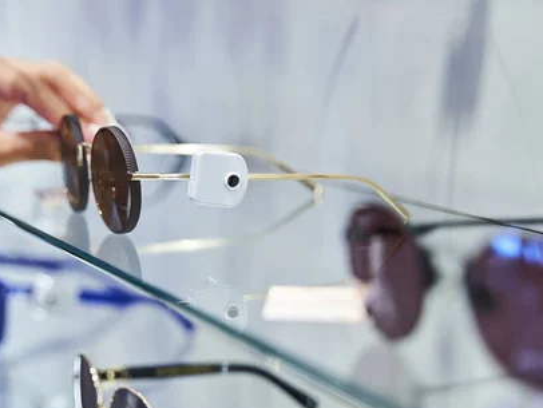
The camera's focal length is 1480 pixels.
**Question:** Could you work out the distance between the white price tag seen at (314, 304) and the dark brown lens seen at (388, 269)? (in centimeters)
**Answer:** I'd say 4 centimeters.

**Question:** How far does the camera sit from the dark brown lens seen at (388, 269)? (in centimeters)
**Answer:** Approximately 67 centimeters.

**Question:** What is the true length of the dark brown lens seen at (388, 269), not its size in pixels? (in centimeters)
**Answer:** Roughly 6 centimeters at its longest.

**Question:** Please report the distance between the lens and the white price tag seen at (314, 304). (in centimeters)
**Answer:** Somewhere near 66 centimeters.

